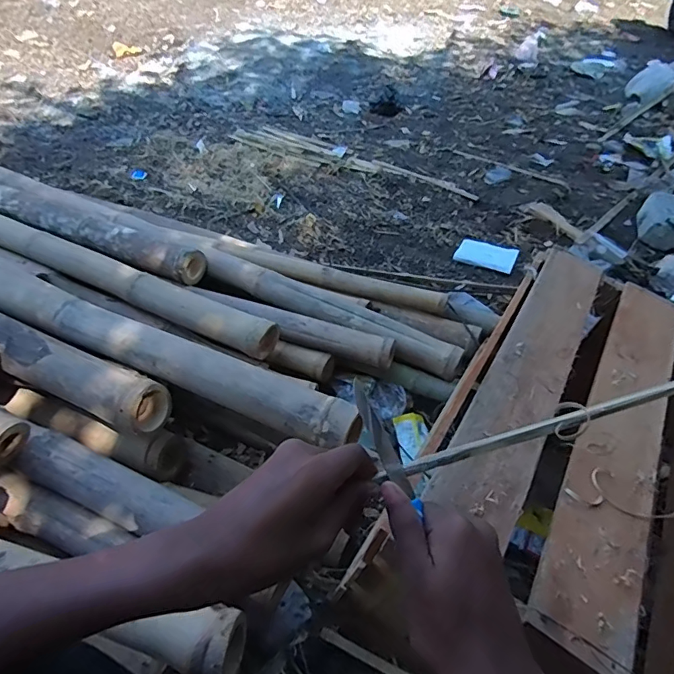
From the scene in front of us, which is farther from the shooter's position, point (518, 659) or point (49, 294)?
point (49, 294)

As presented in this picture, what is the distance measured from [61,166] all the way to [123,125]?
1.593ft

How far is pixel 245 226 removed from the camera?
62.62 inches

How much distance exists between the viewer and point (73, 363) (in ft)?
2.423

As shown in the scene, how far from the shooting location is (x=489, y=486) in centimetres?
46.1

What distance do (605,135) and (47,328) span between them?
7.767 feet

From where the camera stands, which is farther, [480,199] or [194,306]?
[480,199]

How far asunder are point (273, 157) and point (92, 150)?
79.0 cm

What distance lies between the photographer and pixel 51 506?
660mm

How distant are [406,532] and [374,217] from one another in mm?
1460

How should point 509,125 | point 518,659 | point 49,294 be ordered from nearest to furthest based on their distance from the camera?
point 518,659 → point 49,294 → point 509,125

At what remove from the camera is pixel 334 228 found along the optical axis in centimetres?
158.5

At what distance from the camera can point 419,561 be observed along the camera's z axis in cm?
28.7

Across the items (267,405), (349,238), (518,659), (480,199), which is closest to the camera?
(518,659)

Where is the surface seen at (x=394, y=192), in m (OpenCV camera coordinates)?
(0.218, -0.544, 1.764)

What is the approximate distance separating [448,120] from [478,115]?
17.2 centimetres

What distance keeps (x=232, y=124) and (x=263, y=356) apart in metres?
1.705

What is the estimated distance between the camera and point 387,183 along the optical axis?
1809 millimetres

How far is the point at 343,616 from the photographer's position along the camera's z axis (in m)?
0.744

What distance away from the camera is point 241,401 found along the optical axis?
691mm

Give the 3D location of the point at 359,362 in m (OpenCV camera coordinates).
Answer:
(0.051, 0.057, 1.040)

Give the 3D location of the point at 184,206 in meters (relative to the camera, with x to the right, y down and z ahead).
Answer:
(-0.544, -0.464, 1.664)
